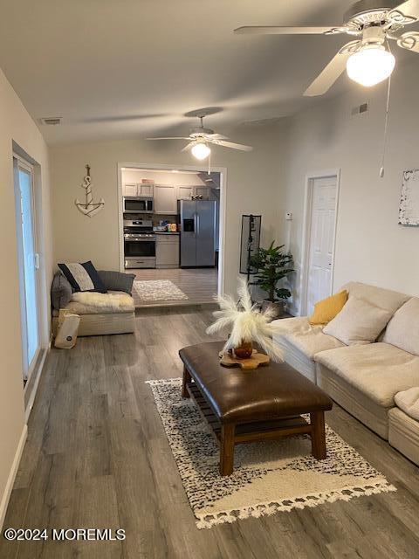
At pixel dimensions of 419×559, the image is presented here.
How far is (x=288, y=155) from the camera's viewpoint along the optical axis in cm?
600

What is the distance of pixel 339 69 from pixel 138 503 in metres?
2.51

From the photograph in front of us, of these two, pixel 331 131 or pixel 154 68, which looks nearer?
pixel 154 68

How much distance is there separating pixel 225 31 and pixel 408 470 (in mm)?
2704

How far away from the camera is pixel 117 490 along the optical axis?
221 cm

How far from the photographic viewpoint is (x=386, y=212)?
3945 millimetres

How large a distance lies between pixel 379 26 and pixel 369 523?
2.34 m

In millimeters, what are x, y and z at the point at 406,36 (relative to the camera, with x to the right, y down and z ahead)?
(902, -1114, 1854)

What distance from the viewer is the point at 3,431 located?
2082 millimetres

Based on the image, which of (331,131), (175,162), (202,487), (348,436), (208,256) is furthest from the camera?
(208,256)

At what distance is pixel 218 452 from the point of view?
255 centimetres

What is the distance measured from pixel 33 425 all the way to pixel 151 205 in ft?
25.7

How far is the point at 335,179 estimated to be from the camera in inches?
193

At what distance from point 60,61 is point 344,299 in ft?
10.4

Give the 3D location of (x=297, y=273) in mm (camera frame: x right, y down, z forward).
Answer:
(1272, -82, 5867)

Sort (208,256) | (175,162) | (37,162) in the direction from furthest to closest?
1. (208,256)
2. (175,162)
3. (37,162)

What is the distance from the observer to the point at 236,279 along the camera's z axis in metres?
6.48

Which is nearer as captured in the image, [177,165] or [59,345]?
[59,345]

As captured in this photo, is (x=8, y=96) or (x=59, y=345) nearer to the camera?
(x=8, y=96)

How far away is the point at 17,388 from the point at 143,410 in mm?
962

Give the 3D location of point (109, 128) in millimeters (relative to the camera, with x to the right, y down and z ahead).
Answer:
(-1094, -1648, 4430)

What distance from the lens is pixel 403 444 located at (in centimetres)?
252

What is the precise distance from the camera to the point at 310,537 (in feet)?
6.27
